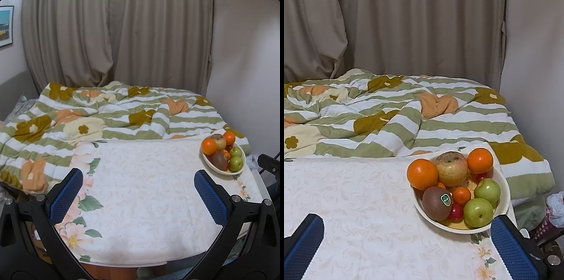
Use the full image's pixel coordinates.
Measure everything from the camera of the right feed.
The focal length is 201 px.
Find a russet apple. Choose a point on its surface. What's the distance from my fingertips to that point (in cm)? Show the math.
Where the fingertips would meet: pixel (407, 216), depth ≈ 12.9 cm
Russet apple: pixel (451, 168), depth ≈ 37.1 cm
Ahead = object depth − fingertip depth = 37.1 − 12.9 = 24.2 cm
Right of the fingertips ≈ 8.4 cm
Down from the fingertips ≈ -2.2 cm
Distance = √(ahead² + right² + down²) = √(24.2² + 8.4² + (-2.2)²) = 25.7 cm
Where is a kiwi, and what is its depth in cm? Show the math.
Position in the image: (436, 203)
Edge pixels: (428, 217), (445, 188)
Size in the image = √((445 − 428)² + (217 − 188)²) = 34 px
True size ≈ 5.6 cm
Depth = focal length × true size ÷ size in the image = 201 × 5.6 ÷ 34 = 33.1 cm
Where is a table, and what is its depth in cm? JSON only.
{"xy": [372, 263], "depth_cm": 30.6}
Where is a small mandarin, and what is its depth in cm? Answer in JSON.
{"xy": [462, 194], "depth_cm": 35.7}
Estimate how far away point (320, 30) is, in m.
1.044
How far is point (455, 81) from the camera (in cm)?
122.4
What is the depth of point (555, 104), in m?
0.715
